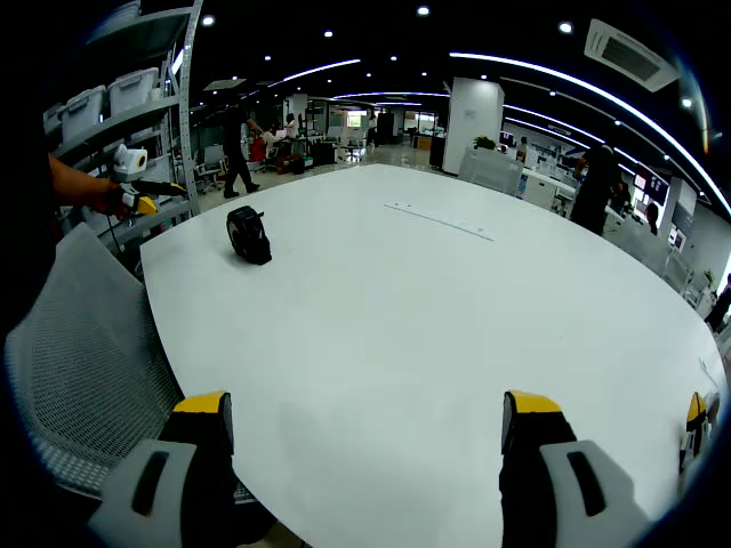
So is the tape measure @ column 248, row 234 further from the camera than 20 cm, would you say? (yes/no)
Yes
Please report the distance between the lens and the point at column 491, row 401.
The camera is separated from the point at column 491, row 401 by 19.6 cm.
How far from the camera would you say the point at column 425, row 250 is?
The distance between the lens and the point at column 425, row 250 is 43.1 cm.
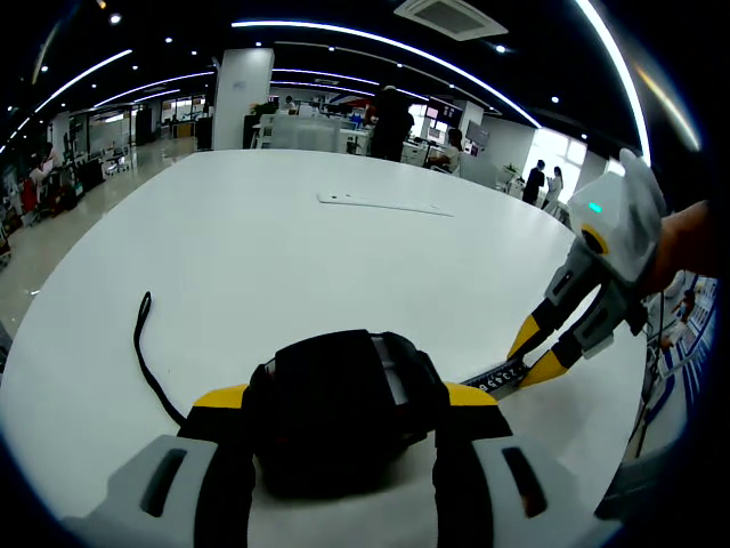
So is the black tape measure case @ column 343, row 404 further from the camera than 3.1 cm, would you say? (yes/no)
Yes
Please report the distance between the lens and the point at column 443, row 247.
The camera is separated from the point at column 443, row 247 by 35.2 cm.
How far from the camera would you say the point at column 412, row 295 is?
The distance between the lens and the point at column 412, row 295 is 24.3 cm.
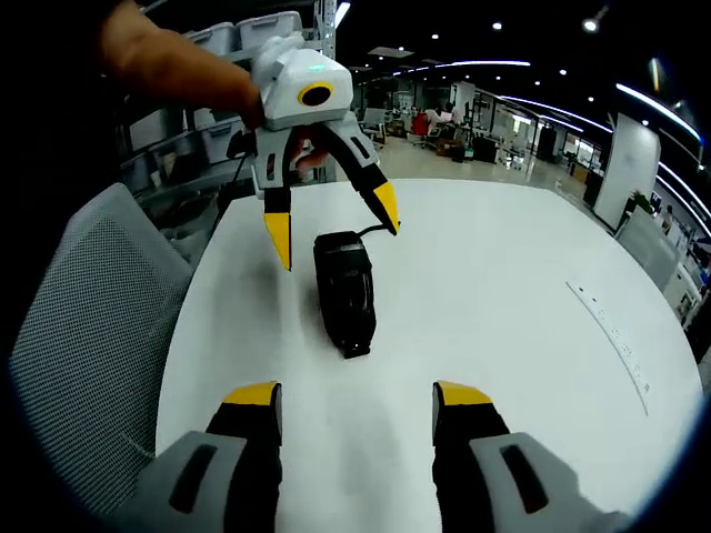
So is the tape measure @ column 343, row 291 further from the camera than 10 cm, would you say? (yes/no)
Yes
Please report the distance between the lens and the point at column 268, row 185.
The camera is separated from the point at column 268, row 185 by 18.0 cm.
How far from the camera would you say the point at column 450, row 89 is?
The distance between the lens and the point at column 450, row 89 is 407.6 cm.
